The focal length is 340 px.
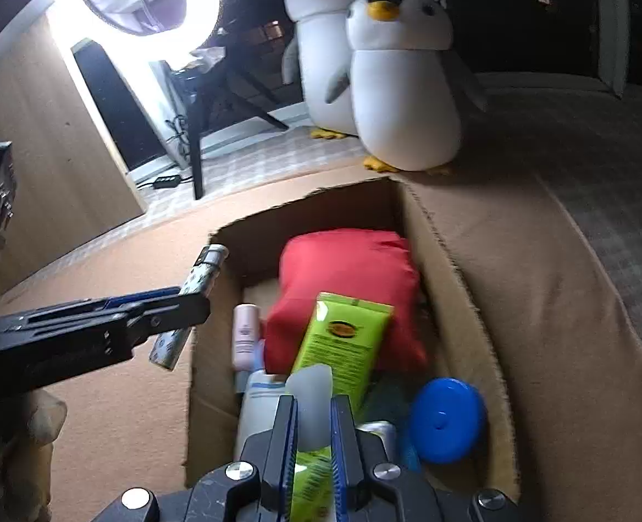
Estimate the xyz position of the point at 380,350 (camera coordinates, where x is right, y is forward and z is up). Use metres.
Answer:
(0.035, 0.194, -0.052)

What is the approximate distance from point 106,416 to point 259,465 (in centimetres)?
29.6

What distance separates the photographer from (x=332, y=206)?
290 mm

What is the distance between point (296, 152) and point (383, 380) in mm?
378

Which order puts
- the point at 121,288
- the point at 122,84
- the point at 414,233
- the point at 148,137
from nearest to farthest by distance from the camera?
the point at 414,233 → the point at 121,288 → the point at 122,84 → the point at 148,137

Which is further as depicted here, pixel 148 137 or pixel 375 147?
pixel 148 137

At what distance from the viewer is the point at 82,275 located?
18.11 inches

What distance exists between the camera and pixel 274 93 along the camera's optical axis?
1.812 feet

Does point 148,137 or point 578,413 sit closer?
point 578,413

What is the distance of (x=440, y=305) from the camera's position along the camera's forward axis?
0.23 m

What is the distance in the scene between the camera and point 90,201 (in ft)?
1.60

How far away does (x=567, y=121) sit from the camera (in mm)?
406

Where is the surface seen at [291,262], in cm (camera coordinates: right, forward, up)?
(-2.2, 25.8, -0.1)

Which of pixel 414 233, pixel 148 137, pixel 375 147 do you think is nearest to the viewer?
pixel 414 233

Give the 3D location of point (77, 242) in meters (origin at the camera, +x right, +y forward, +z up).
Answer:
(-0.465, 0.534, 0.056)

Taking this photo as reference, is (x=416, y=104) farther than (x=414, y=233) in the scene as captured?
Yes

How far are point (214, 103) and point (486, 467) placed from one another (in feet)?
2.15

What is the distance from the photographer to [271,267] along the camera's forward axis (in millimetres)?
323

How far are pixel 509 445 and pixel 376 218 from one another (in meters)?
0.22

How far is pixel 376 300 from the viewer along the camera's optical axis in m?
0.21

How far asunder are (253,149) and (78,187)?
12.35 inches

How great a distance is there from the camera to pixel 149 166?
1.992 feet

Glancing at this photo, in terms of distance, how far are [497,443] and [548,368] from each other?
9.4 cm
